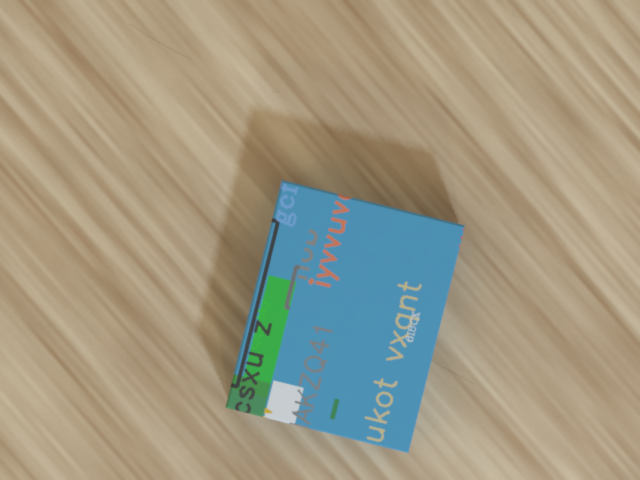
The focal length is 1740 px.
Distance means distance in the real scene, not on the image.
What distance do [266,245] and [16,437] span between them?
12.4 cm

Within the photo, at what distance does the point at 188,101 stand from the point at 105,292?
0.261 feet

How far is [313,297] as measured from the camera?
63.9cm

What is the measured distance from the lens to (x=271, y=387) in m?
0.640

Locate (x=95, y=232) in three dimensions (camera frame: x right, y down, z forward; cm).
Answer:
(-8.6, -0.3, 66.5)

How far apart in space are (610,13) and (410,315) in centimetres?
14.0

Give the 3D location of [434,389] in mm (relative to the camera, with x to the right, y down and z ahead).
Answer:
(44, 57, 666)

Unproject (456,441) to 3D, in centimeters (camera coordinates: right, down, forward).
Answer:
(5.2, 7.7, 66.6)

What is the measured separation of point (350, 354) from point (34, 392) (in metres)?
0.125

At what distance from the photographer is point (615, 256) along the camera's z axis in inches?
26.20

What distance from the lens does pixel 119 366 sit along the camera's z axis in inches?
26.22

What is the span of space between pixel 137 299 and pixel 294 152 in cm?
8.2

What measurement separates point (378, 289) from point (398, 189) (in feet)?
0.152

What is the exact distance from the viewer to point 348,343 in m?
0.640

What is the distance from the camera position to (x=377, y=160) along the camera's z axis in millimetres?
665

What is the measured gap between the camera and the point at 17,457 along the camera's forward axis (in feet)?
2.186

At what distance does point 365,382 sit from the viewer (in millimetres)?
640

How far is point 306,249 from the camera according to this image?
63.9 centimetres
